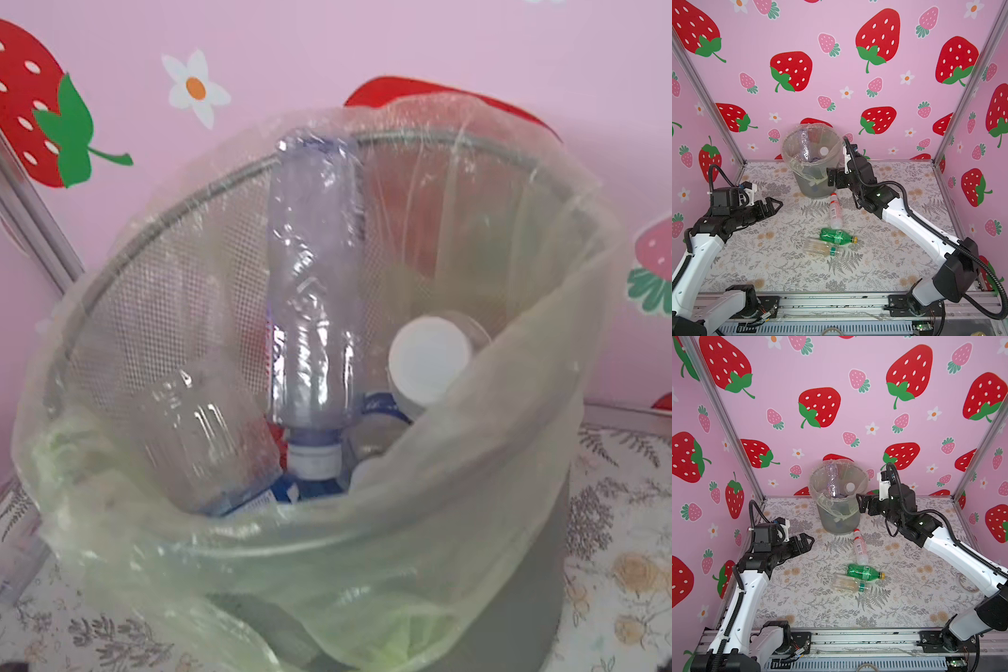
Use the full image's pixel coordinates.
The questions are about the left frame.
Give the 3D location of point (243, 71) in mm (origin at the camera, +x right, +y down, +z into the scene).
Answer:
(-72, -194, 498)

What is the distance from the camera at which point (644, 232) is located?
1.473 ft

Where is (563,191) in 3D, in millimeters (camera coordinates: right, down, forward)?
(102, -61, 284)

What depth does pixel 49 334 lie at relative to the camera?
0.321m

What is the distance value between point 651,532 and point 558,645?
107 millimetres

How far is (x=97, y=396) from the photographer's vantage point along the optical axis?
1.051ft

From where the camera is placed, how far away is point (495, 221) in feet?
1.140

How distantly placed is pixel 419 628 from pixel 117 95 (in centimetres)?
50.5

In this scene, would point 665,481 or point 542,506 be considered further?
point 665,481

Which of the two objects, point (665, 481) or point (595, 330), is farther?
point (665, 481)

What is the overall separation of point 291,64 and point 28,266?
1.419 feet

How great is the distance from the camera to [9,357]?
0.731m

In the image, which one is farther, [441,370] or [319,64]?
[319,64]

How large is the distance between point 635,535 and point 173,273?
1.215 feet

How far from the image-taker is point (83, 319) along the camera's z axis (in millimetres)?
336

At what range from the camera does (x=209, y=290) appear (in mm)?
396

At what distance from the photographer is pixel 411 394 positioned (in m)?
0.300
